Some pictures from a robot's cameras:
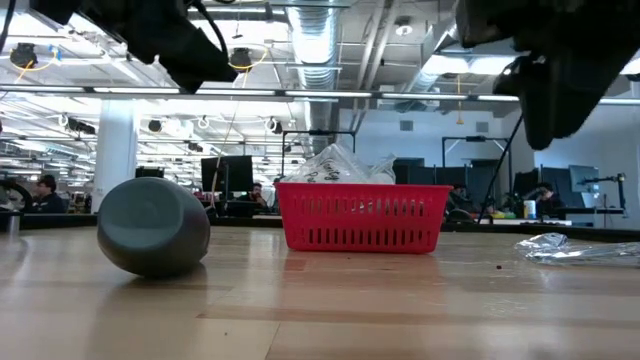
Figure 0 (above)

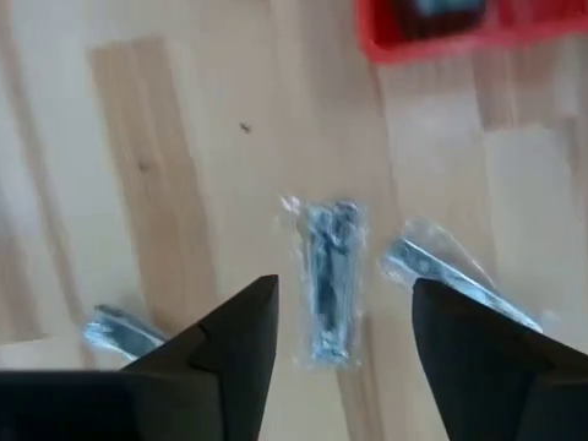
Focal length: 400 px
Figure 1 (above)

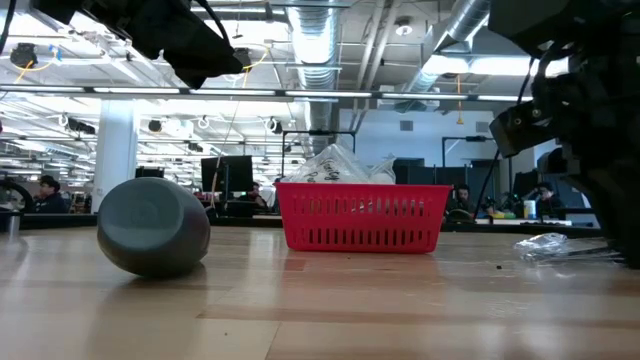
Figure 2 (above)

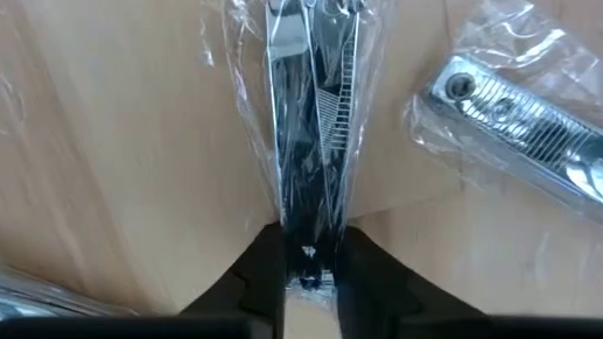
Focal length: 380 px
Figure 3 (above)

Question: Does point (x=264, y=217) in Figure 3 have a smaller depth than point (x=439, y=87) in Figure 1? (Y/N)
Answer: Y

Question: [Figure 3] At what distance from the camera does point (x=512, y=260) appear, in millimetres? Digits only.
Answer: 108

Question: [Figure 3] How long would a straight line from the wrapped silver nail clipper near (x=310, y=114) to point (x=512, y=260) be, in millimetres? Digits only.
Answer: 71

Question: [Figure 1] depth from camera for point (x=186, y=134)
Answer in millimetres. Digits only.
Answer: 195

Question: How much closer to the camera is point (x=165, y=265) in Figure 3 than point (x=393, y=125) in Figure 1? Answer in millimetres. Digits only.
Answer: 89

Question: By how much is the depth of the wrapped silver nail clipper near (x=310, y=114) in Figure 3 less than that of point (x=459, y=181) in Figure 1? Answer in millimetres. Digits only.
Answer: 100

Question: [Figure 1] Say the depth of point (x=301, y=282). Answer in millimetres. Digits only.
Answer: 200

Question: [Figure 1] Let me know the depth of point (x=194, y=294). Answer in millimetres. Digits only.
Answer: 206

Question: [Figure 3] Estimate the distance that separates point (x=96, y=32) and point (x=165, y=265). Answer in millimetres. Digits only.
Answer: 58

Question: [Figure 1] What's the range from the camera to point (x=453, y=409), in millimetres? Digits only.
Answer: 80

